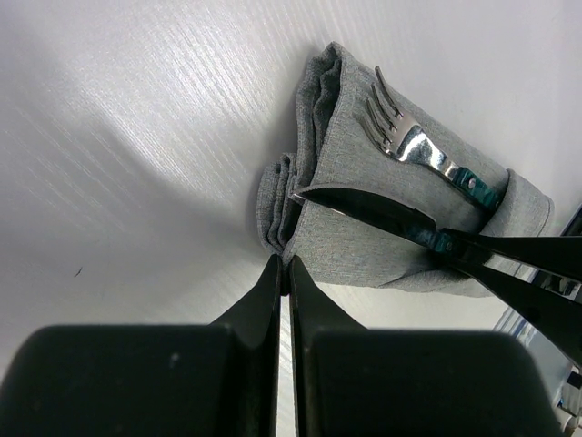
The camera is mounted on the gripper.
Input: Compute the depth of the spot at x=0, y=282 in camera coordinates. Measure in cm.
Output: 10.2 centimeters
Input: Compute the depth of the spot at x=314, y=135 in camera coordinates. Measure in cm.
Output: 13.9 centimeters
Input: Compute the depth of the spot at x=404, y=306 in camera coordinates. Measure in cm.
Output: 24.4 centimeters
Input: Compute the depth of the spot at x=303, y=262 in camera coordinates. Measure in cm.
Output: 14.6 centimeters
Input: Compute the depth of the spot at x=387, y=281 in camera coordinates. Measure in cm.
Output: 19.4 centimeters
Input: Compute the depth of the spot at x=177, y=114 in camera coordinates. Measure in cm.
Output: 11.9 centimeters
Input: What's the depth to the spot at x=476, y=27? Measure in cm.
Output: 20.6 centimeters
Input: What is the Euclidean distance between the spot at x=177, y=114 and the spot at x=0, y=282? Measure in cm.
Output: 7.3 centimeters
